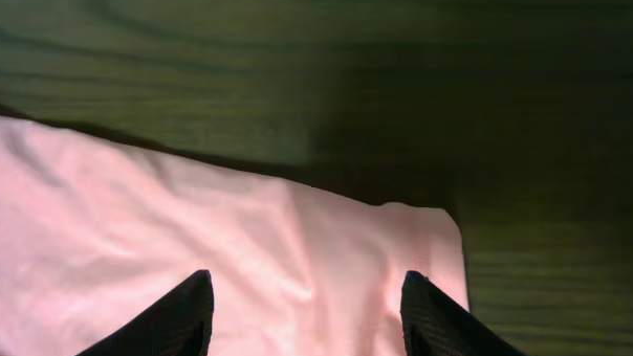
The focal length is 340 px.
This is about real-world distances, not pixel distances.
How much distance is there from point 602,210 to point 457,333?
0.122m

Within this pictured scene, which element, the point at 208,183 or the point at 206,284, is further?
the point at 208,183

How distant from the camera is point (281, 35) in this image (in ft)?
0.530

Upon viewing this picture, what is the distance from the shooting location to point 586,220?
143 mm

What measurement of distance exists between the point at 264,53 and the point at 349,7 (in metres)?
0.045

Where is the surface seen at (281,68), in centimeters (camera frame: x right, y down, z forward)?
(-1.7, -5.2, 16.1)

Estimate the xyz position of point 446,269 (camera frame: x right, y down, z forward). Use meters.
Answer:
(0.053, 0.037, 0.140)

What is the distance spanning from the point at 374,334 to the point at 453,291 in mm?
38

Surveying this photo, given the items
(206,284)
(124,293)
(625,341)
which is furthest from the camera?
(124,293)

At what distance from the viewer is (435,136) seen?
0.498 feet

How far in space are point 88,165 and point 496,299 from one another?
0.665ft

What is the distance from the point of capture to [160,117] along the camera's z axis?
170 mm

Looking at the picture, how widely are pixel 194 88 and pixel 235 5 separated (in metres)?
0.045

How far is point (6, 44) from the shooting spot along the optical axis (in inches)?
7.17

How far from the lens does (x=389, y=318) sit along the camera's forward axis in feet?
0.482

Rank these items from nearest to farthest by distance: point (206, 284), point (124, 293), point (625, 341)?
point (206, 284) < point (625, 341) < point (124, 293)

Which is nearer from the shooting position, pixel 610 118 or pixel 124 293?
pixel 610 118

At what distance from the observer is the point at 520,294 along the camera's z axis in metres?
0.147

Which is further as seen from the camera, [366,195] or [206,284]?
[366,195]

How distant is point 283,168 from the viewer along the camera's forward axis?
0.528 ft

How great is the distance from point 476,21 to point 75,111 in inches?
8.00

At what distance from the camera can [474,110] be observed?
0.491 ft

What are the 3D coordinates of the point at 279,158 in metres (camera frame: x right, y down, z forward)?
(-0.018, -0.009, 0.161)
